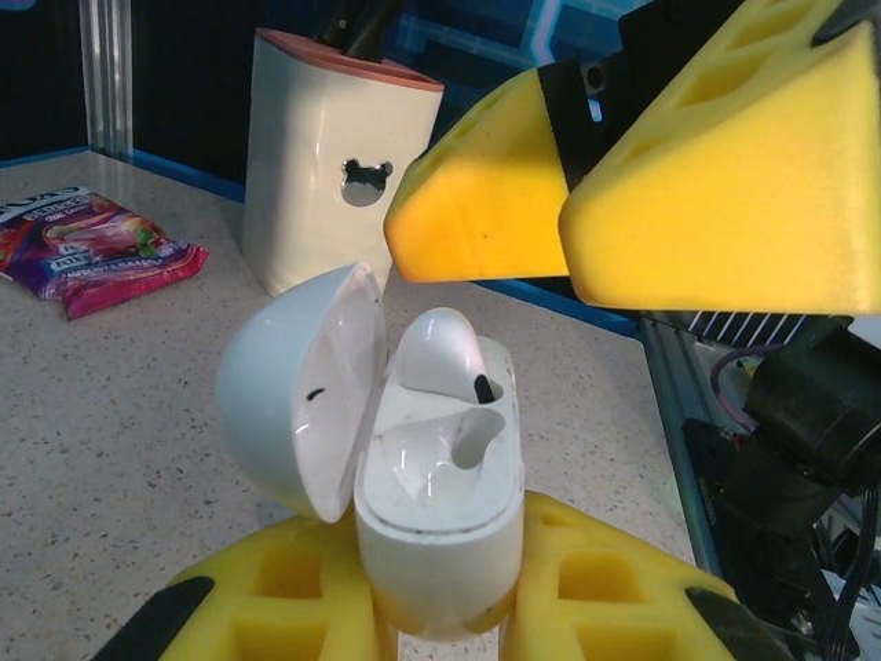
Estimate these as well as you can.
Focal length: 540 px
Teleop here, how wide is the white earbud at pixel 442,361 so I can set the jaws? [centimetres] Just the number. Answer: 1.3
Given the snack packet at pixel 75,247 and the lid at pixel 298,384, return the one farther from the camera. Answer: snack packet
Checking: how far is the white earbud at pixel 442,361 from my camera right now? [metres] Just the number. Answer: 0.079
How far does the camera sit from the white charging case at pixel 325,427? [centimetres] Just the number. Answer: 6.5
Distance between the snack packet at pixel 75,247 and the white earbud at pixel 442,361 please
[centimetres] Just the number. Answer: 42.7
